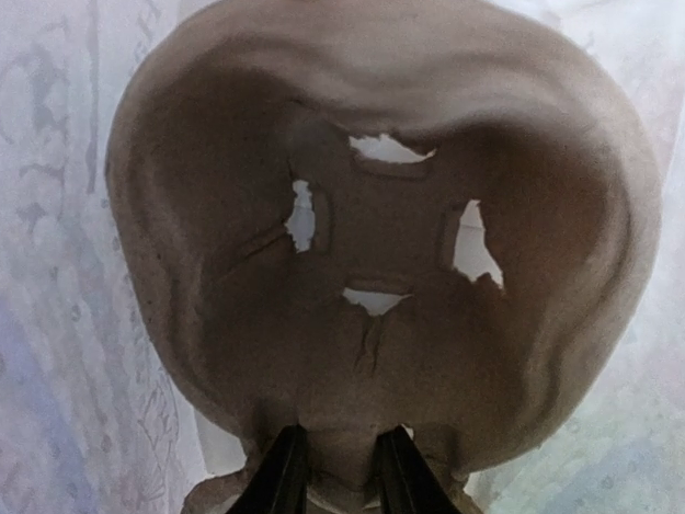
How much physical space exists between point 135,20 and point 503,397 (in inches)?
6.43

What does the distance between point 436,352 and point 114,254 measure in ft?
0.385

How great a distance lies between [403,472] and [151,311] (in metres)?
0.079

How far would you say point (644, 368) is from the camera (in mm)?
134

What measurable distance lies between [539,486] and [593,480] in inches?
1.82

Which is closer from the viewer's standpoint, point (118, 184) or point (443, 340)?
point (118, 184)

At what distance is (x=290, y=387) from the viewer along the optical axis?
0.335ft

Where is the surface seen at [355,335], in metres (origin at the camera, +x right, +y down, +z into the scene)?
(0.004, 0.025, 0.118)

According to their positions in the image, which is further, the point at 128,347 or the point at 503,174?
the point at 128,347

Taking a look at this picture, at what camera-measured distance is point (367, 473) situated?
0.279 feet

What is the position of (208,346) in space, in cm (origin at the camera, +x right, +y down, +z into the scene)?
(-3.8, 2.6, 10.1)

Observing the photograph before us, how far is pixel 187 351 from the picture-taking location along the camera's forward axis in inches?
3.87

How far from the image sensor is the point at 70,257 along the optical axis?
0.117 metres

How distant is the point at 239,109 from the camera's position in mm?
97

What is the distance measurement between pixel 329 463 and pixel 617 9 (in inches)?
6.35

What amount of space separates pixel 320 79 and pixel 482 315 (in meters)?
0.091

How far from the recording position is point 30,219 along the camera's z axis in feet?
0.363

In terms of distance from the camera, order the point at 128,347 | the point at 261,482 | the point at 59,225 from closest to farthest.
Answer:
the point at 261,482, the point at 59,225, the point at 128,347

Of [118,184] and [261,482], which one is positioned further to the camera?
[118,184]

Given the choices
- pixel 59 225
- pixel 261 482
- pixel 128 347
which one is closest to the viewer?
pixel 261 482

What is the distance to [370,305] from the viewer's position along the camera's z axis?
0.416ft

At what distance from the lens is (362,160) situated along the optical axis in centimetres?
11.0

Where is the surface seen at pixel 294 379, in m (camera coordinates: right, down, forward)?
(-0.014, 0.036, 0.104)
